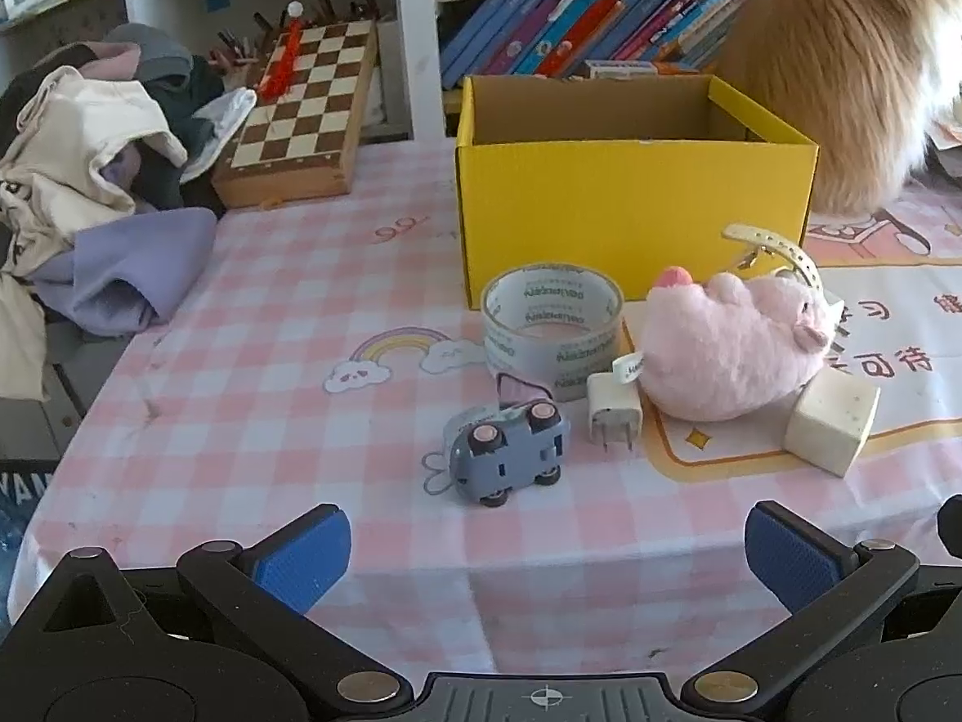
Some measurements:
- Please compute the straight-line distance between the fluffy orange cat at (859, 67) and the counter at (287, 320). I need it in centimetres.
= 56.9
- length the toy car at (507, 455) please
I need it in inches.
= 2.3
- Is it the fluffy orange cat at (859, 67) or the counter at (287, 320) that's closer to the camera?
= counter
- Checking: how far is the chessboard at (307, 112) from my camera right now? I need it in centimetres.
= 58.9
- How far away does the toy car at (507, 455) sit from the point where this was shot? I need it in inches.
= 11.0
